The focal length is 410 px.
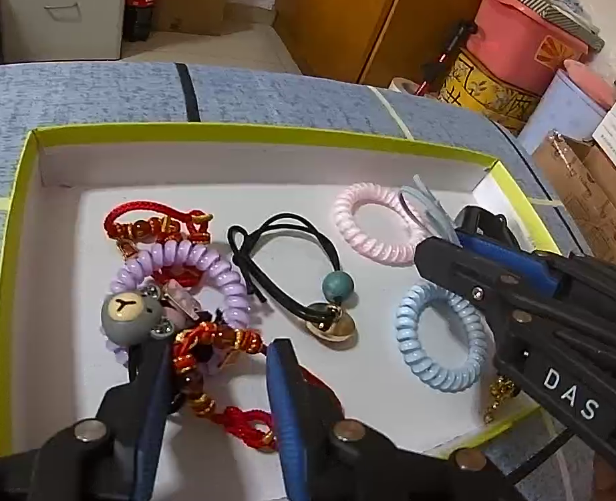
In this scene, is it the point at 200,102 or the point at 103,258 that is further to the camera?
the point at 200,102

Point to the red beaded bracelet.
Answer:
(217,354)

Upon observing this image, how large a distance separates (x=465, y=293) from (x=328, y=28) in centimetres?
120.0

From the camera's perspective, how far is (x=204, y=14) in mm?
1274

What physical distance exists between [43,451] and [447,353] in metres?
0.167

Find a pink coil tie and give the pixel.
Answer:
(377,221)

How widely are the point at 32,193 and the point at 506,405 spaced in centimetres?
23.3

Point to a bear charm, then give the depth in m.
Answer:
(133, 319), 0.116 m

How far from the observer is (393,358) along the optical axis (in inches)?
6.65

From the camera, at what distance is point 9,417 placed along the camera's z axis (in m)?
0.081

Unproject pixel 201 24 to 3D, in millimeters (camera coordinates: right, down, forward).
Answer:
(-352, -830, 1305)

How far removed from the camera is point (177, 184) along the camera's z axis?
0.595 ft

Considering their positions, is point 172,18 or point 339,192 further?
point 172,18

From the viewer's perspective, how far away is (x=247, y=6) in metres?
1.484

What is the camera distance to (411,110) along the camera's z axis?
1.043 feet

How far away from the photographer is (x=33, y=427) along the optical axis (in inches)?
3.80

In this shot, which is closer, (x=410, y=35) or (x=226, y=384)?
(x=226, y=384)

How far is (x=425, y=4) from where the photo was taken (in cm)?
85.9

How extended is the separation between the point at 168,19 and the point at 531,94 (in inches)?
47.10

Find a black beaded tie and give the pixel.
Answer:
[290, 267]

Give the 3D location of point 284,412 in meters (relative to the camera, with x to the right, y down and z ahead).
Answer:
(-0.004, 0.037, 0.090)
